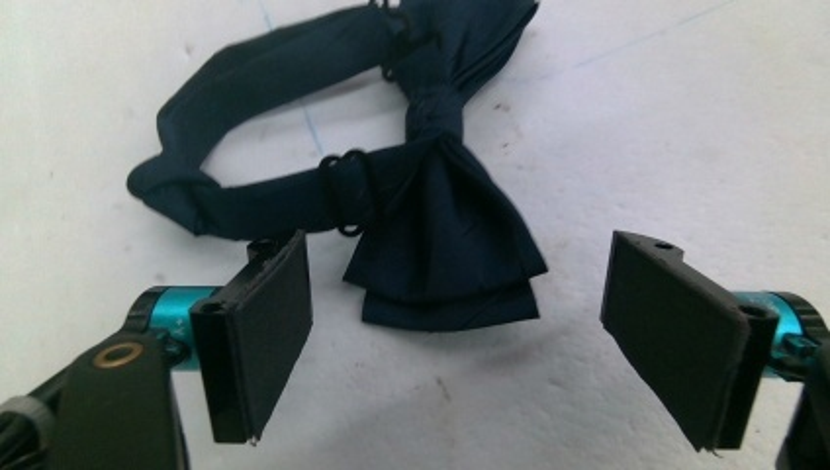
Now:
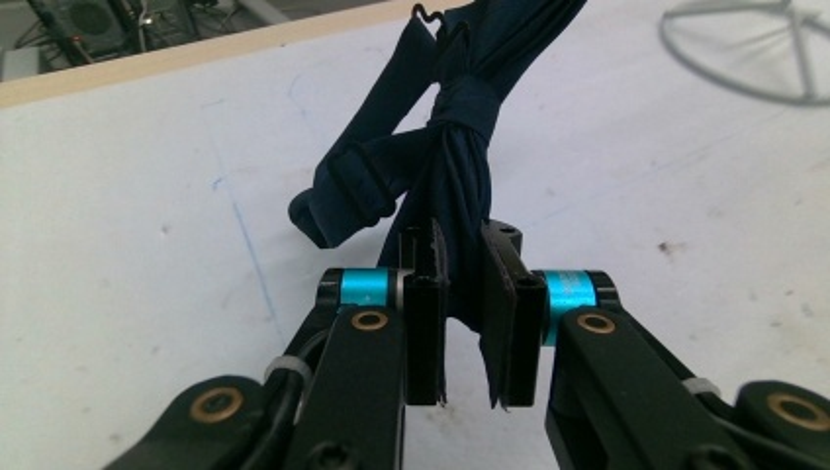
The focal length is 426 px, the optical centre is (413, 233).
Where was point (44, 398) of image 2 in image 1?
[85, 235]
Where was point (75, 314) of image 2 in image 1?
[103, 147]
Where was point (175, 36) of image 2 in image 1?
out of view
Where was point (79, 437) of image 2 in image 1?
[124, 275]
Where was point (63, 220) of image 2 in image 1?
[75, 40]
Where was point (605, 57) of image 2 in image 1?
out of view
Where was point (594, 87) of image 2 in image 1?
out of view
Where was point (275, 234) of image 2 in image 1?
hidden
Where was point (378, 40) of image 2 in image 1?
out of view
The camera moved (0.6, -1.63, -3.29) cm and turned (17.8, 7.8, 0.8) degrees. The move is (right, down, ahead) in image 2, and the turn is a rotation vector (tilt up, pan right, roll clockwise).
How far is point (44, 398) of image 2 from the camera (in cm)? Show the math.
Match in image 1: (85, 235)
Lens distortion: small
With the camera's turn undone = (85, 235) rotated by (-17.8, -7.8, -0.8) degrees = (-42, 388)
Parallax in x = -42 - 44 = -86 px
Pixels from centre = -42 - 413 = -455 px
Depth = (focal length × move right - pixels from centre × move ahead) / parallax = (426 × 0.6 - (-455) × (-3.29)) / (-86) = (255.6 - 1496.95) / (-86) = -1241.35 / (-86) = 14.4 cm
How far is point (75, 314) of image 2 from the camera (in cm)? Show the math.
Match in image 1: (103, 147)
Lens distortion: small
With the camera's turn undone = (103, 147) rotated by (-17.8, -7.8, -0.8) degrees = (9, 284)
Parallax in x = 9 - 75 = -66 px
Pixels from centre = 9 - 413 = -404 px
Depth = (focal length × move right - pixels from centre × move ahead) / parallax = (426 × 0.6 - (-404) × (-3.29)) / (-66) = (255.6 - 1329.16) / (-66) = -1073.56 / (-66) = 16.3 cm
